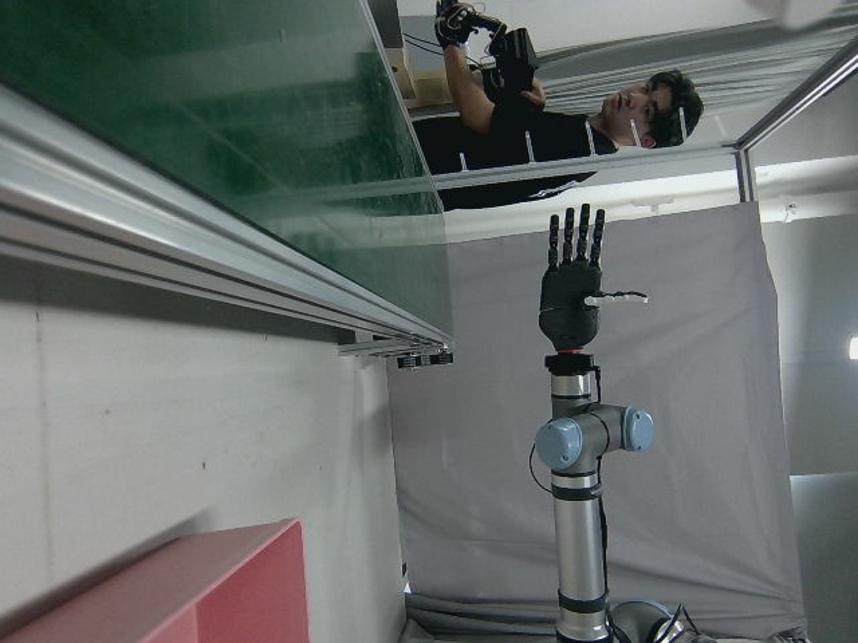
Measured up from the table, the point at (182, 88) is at 201mm.
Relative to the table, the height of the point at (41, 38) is 201mm.
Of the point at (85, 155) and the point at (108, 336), the point at (108, 336) is lower.
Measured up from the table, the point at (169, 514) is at 0mm.
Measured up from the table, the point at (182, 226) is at 196mm.
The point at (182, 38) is 202mm above the table.
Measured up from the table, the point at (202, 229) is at 196mm.
